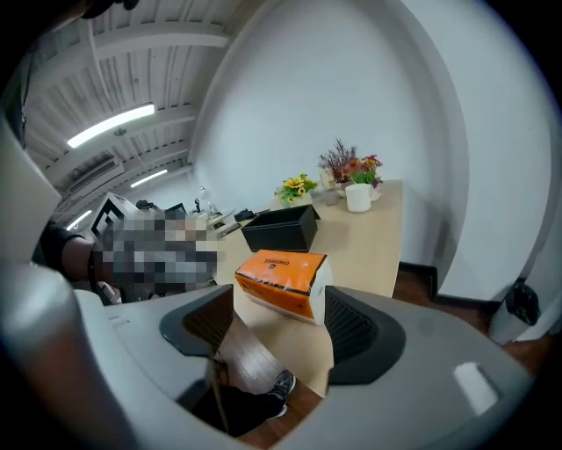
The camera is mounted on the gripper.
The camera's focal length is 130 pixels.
From the viewpoint of this photo, the point at 306,344 is 14.0 cm away.
The direct distance between the point at 253,153 and the point at 245,235 works out to 143.5 cm.
From the viewpoint of this photo, the point at 355,256 is 26.4 cm away.
The distance from the camera to the point at 215,197 comes out to 323.7 cm.
Weighing the point at 261,315 against the point at 253,153 for camera distance, the nearer is the point at 261,315.
